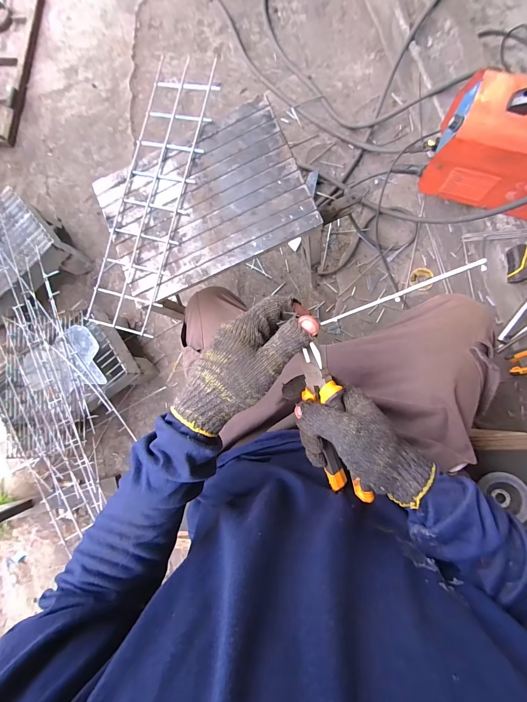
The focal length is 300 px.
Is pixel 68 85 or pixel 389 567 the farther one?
pixel 68 85

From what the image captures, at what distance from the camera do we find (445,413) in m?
0.440

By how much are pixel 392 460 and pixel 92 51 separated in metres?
1.526

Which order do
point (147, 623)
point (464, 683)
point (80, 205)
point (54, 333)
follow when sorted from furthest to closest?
point (80, 205)
point (54, 333)
point (147, 623)
point (464, 683)

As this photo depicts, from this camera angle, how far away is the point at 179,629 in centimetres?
19.3

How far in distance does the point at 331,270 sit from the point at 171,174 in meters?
0.498

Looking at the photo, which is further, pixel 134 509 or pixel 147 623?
pixel 134 509

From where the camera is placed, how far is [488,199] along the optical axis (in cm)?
68.5

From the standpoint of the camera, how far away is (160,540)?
285 millimetres

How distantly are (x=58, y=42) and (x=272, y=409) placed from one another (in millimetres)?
1494

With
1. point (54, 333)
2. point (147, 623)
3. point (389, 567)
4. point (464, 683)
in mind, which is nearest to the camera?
point (464, 683)

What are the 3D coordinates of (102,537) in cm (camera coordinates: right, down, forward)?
(-14.6, 16.9, 27.5)

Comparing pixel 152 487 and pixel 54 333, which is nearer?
pixel 152 487

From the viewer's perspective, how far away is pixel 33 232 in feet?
2.816

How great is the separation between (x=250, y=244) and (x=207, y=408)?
323 millimetres

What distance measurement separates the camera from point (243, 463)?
42.0 cm

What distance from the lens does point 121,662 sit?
18.2cm

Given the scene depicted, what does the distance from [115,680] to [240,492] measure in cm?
22.7

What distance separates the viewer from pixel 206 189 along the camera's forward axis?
1.708 ft

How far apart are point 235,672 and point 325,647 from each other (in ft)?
0.171

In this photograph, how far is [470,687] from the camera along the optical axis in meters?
0.162

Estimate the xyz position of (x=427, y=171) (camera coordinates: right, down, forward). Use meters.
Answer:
(0.361, -0.394, 0.666)

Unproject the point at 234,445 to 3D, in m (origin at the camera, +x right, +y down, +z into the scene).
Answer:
(-0.045, 0.146, 0.466)
